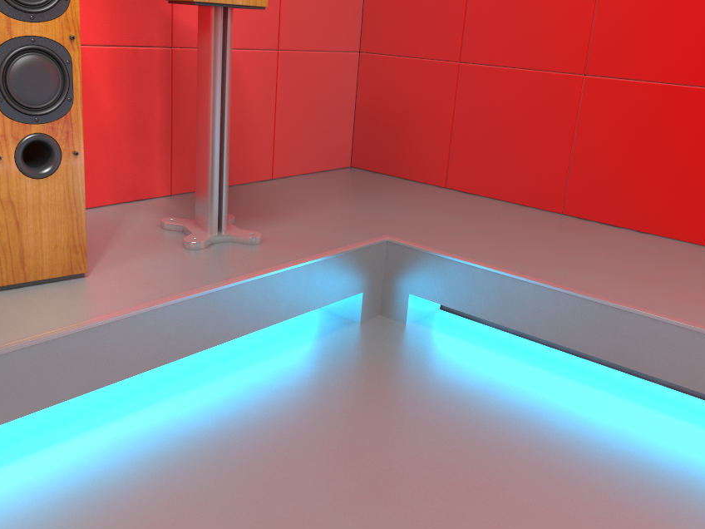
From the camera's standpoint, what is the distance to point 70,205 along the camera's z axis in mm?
1653

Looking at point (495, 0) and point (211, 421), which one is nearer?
point (211, 421)

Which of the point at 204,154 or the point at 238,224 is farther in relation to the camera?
the point at 238,224

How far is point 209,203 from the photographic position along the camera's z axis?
2.05 metres

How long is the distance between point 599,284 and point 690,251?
571mm

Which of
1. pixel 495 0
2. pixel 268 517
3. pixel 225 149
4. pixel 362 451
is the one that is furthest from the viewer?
pixel 495 0

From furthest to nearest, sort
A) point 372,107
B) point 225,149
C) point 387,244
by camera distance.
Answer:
1. point 372,107
2. point 387,244
3. point 225,149

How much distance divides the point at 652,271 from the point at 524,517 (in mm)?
1004

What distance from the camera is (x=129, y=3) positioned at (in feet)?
7.32

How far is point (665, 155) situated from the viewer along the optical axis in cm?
246

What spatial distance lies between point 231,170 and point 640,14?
1.50m

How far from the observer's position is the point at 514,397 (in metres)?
1.87

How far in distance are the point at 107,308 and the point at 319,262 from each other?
63cm

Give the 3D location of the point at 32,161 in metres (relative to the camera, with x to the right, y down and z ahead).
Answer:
(-0.73, -0.23, 1.64)

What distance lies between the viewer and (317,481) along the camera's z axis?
1.47 m

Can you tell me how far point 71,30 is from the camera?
5.07ft

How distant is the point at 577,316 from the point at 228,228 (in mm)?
995

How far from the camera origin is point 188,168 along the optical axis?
258cm

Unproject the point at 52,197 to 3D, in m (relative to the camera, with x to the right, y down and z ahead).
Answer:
(-0.67, -0.15, 1.62)

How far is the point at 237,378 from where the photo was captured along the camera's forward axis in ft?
6.05

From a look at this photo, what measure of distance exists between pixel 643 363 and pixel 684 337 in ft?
0.40

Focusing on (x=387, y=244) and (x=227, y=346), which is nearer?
(x=227, y=346)

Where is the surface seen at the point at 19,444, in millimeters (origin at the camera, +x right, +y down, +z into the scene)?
(-681, 368, 1498)
